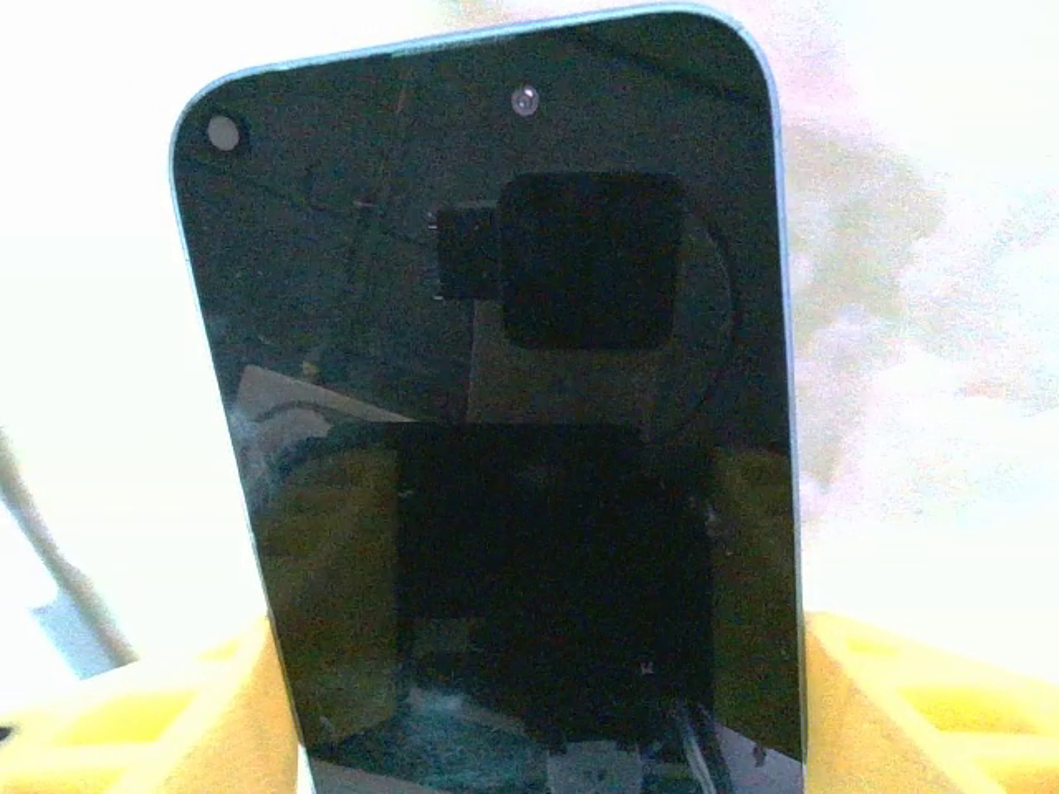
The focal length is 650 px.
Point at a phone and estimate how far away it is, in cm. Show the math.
Pixel: (487, 252)
Endpoints: (231, 423), (790, 395)
Apparent span = √((790 - 231)² + (423 - 395)²) = 560 px
Actual span ≈ 7.0 cm
Distance from the camera = focal length × actual span / apparent span = 650 × 7.0 / 560 = 8.1 cm
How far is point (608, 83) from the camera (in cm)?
7.2
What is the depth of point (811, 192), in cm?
10.9
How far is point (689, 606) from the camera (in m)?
0.084
